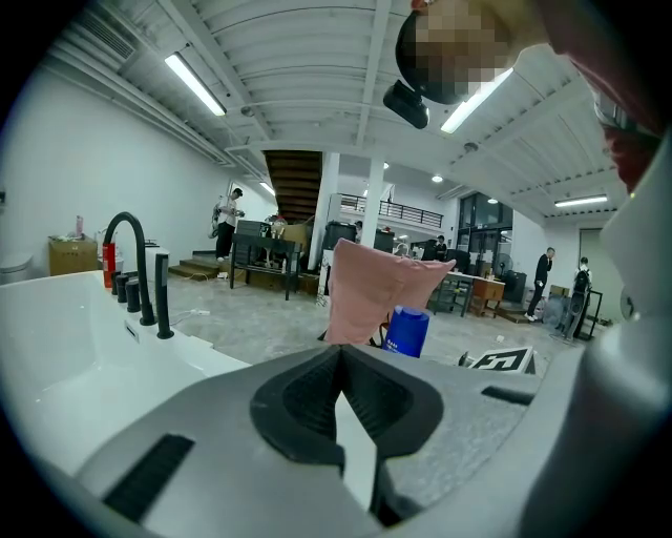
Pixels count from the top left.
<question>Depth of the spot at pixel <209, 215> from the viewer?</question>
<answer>3.29 meters</answer>
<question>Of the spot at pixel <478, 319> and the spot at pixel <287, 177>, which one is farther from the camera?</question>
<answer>the spot at pixel <287, 177></answer>
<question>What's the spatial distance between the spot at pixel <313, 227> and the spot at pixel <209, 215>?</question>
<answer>2.83 meters</answer>
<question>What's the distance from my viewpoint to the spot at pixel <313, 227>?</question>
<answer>2.97 meters</answer>
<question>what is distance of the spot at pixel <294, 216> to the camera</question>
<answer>4.56 meters</answer>
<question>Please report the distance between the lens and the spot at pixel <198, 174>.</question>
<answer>2.62 meters</answer>
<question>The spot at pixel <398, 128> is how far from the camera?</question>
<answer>2.00 meters</answer>
